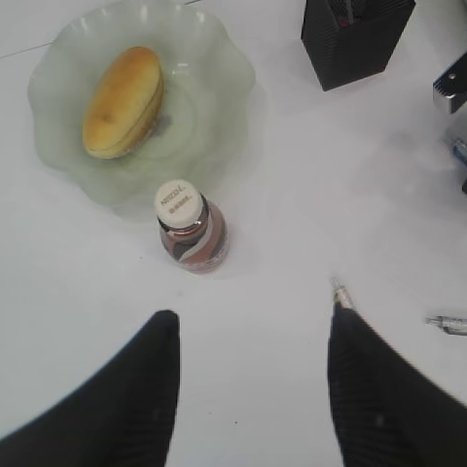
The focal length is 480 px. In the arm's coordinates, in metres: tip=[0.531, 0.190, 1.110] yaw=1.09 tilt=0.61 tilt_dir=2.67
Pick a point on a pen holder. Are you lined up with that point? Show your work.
Pen holder: pixel (350, 46)
Spot straight below the gripper: (252, 339)
Error right in the picture ≈ 0.090 m
Error up in the picture ≈ 0.267 m
Picture right, in the arm's axes = (cos(yaw), sin(yaw)) = (cos(1.09), sin(1.09)) = (0.462, 0.887)
Picture up, in the arm's axes = (-sin(yaw), cos(yaw)) = (-0.887, 0.462)
Move = error right × picture right + error up × picture up = 0.090 × (0.462, 0.887) + 0.267 × (-0.887, 0.462) = (-0.195, 0.203) m
Goal = tip + move = (0.531, 0.190) + (-0.195, 0.203) = (0.336, 0.393) m
Distance to move = √((-0.195)² + 0.203²) = 0.281 m
Lined up (within 0.02 m)? 0.281 ≥ 0.02, so no
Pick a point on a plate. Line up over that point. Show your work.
Plate: pixel (199, 130)
Spot straight below the gripper: (252, 339)
Error right in the picture ≈ -0.056 m
Error up in the picture ≈ 0.214 m
Picture right, in the arm's axes = (cos(yaw), sin(yaw)) = (cos(1.09), sin(1.09)) = (0.462, 0.887)
Picture up, in the arm's axes = (-sin(yaw), cos(yaw)) = (-0.887, 0.462)
Move = error right × picture right + error up × picture up = -0.056 × (0.462, 0.887) + 0.214 × (-0.887, 0.462) = (-0.216, 0.049) m
Goal = tip + move = (0.531, 0.190) + (-0.216, 0.049) = (0.315, 0.239) m
Distance to move = √((-0.216)² + 0.049²) = 0.221 m
Lined up already (within 0.02 m)? 0.221 ≥ 0.02, so no
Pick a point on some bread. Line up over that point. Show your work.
Bread: pixel (125, 102)
Spot straight below the gripper: (252, 339)
Error right in the picture ≈ -0.120 m
Error up in the picture ≈ 0.214 m
Picture right, in the arm's axes = (cos(yaw), sin(yaw)) = (cos(1.09), sin(1.09)) = (0.462, 0.887)
Picture up, in the arm's axes = (-sin(yaw), cos(yaw)) = (-0.887, 0.462)
Move = error right × picture right + error up × picture up = -0.120 × (0.462, 0.887) + 0.214 × (-0.887, 0.462) = (-0.245, -0.008) m
Goal = tip + move = (0.531, 0.190) + (-0.245, -0.008) = (0.286, 0.182) m
Distance to move = √((-0.245)² + (-0.008)²) = 0.245 m
Lined up already (within 0.02 m)? 0.245 ≥ 0.02, so no
